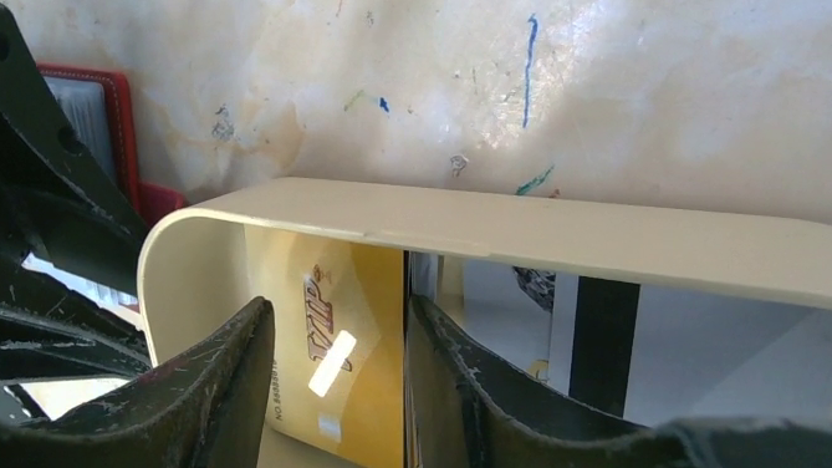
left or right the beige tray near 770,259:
Right
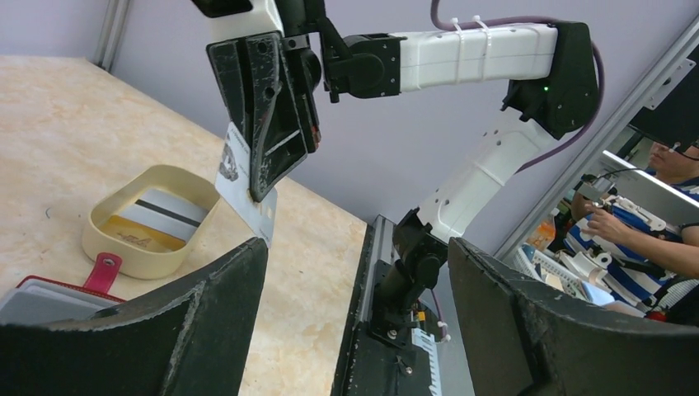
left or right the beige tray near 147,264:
Left
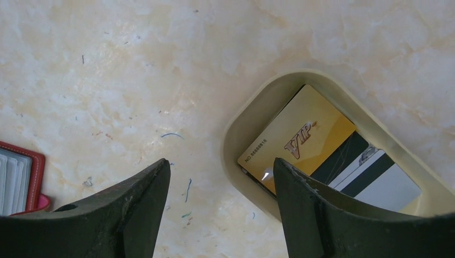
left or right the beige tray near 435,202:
Right
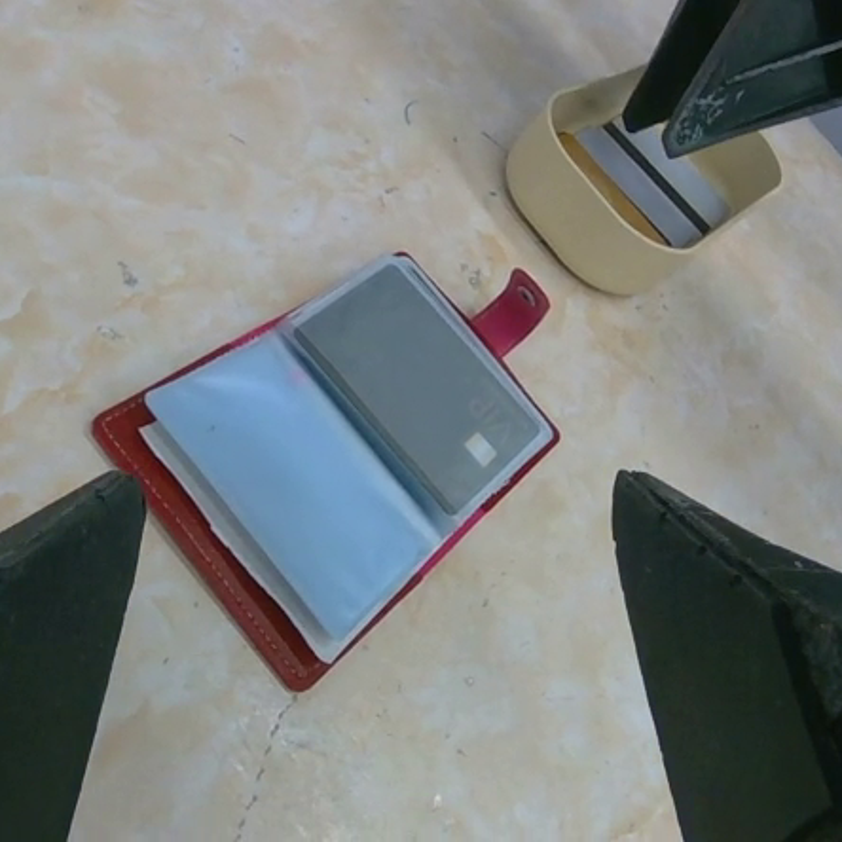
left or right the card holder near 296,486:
Left
